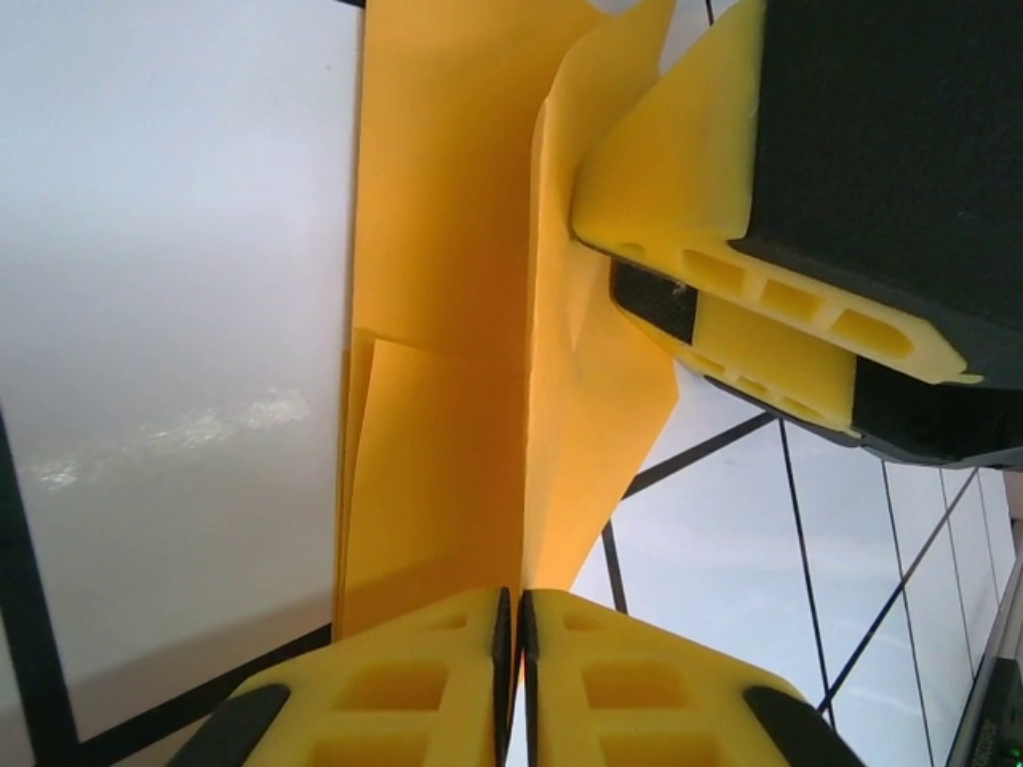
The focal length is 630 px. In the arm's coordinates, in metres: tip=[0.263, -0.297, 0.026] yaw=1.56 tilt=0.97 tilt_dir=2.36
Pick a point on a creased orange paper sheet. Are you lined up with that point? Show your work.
Creased orange paper sheet: at (440, 480)
Spot straight below the gripper: (440, 603)
Offset right in the image ≈ -0.001 m
Offset up in the image ≈ 0.020 m
Image right, in the arm's axes = (cos(yaw), sin(yaw)) = (cos(1.56), sin(1.56)) = (0.011, 1.000)
Image up, in the arm's axes = (-sin(yaw), cos(yaw)) = (-1.000, 0.011)
Move = offset right × image right + offset up × image up = -0.001 × (0.011, 1.000) + 0.020 × (-1.000, 0.011) = (-0.020, -0.001) m
Target = tip + move = (0.263, -0.297) + (-0.020, -0.001) = (0.243, -0.298) m
Distance to move = √((-0.020)² + (-0.001)²) = 0.02002 m
Lined up (within 0.02 m)? 0.02002 ≥ 0.02, so no
